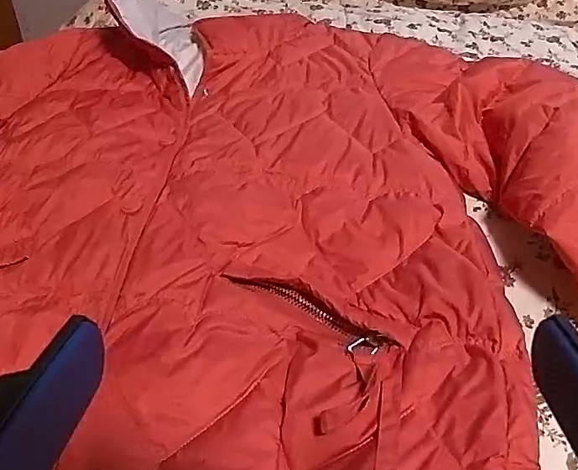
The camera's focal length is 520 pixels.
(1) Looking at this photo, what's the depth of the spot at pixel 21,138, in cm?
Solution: Somewhere near 45 cm.
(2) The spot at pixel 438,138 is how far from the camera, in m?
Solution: 0.44 m.
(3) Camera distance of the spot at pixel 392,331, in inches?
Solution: Maybe 12 in.
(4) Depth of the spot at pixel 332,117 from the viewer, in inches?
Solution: Estimated at 19 in.
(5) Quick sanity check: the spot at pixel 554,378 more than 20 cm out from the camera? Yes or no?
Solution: no
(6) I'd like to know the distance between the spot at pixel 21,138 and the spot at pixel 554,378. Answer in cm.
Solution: Around 49 cm, point to point.
